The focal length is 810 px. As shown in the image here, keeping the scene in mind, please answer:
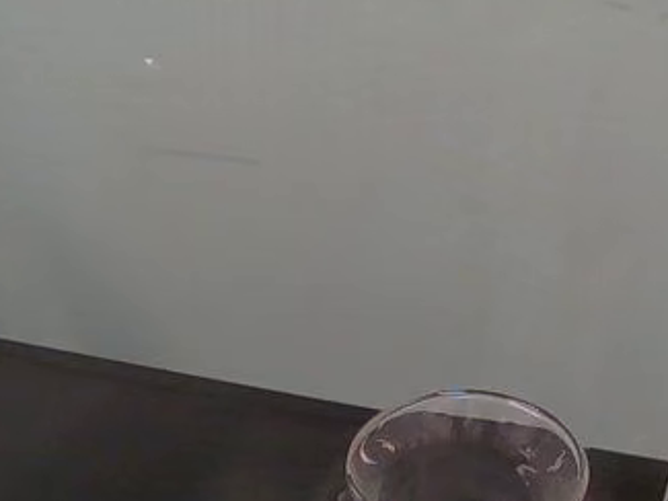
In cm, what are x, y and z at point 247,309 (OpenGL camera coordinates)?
(-8.8, -6.1, -86.4)

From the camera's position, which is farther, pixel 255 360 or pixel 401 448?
pixel 255 360

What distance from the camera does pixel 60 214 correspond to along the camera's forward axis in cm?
87.4

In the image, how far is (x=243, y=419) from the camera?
405 millimetres

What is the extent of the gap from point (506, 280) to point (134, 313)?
0.409 metres

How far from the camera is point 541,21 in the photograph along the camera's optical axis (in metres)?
0.639

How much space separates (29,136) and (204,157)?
186 millimetres

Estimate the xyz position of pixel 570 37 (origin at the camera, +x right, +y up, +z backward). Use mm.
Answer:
(192, 173, -638)

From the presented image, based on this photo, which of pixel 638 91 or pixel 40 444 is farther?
pixel 638 91

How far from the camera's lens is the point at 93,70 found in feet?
2.579

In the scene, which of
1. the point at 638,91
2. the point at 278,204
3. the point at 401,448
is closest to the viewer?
the point at 401,448

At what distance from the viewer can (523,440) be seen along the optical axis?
0.505 ft

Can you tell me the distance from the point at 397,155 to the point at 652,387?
340mm

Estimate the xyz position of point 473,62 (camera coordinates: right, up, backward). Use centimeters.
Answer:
(11.9, 15.9, -67.3)

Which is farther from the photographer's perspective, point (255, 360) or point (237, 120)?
point (255, 360)

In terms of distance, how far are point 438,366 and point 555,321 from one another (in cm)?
13.4

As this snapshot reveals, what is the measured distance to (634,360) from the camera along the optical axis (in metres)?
0.762

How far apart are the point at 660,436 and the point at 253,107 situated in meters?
0.519

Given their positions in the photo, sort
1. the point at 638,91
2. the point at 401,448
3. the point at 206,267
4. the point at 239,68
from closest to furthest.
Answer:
1. the point at 401,448
2. the point at 638,91
3. the point at 239,68
4. the point at 206,267

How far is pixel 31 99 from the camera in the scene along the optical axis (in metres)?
0.820

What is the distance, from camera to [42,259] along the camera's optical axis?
0.909 metres

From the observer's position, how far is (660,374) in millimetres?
760

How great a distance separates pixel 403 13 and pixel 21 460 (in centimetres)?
46.0
